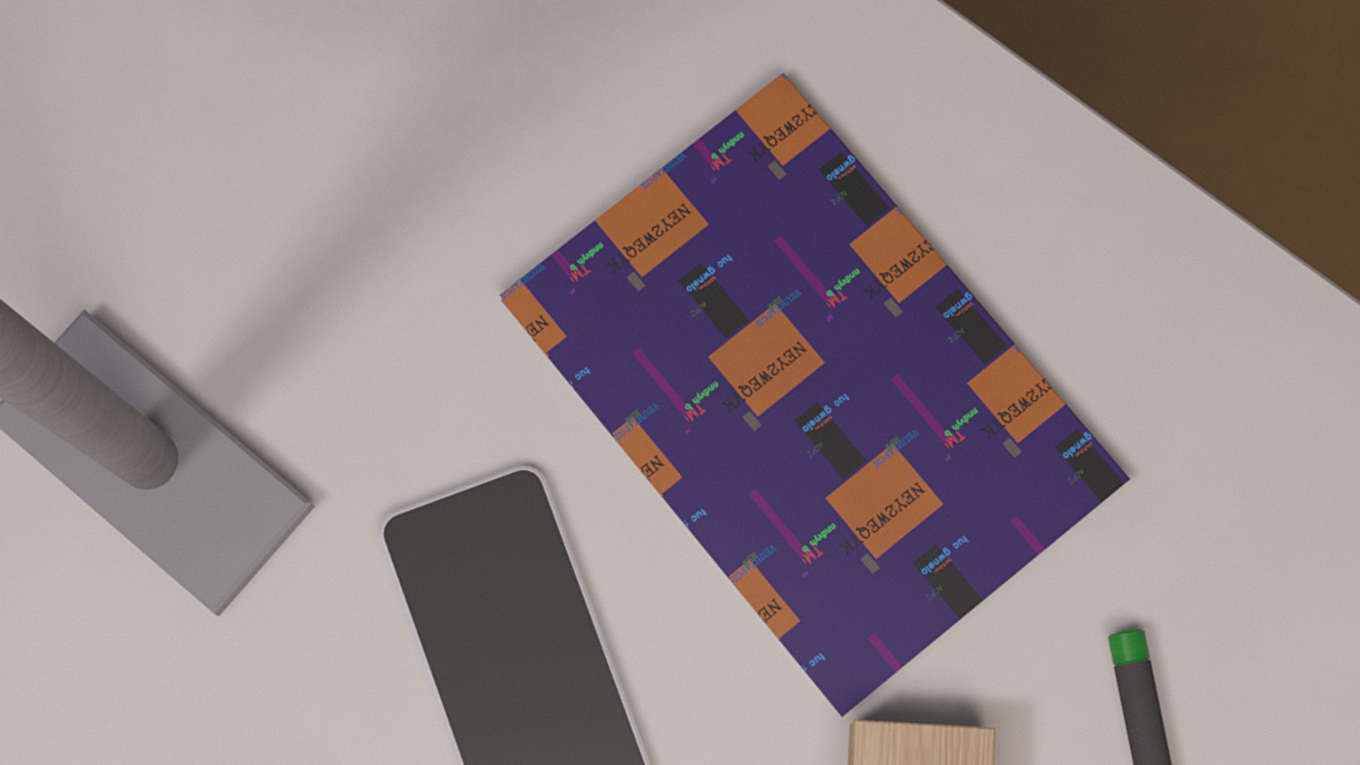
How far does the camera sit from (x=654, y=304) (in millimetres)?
1056

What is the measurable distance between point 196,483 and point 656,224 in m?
0.218

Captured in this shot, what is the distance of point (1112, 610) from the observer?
1044mm

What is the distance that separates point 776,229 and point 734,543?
0.438 feet

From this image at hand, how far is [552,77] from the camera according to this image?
42.74 inches

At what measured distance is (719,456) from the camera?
104.4cm

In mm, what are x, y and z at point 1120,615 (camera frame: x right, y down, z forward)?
(182, 96, 1043)

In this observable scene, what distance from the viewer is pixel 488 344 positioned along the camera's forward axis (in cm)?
106.4

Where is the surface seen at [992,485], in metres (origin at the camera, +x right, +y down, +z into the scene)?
(0.129, 0.043, 1.042)

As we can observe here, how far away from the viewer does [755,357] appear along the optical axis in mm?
1052

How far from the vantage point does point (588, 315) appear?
41.54 inches

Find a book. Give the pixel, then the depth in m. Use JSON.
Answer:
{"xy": [813, 392], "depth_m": 1.049}

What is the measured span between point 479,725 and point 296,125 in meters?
0.268

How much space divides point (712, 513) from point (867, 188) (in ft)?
0.500

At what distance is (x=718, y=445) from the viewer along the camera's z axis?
104.5 centimetres
